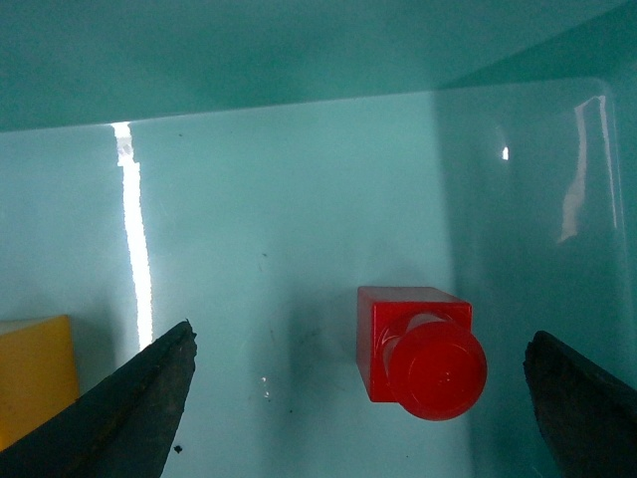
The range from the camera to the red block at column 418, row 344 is 98mm.
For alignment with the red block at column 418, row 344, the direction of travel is right.
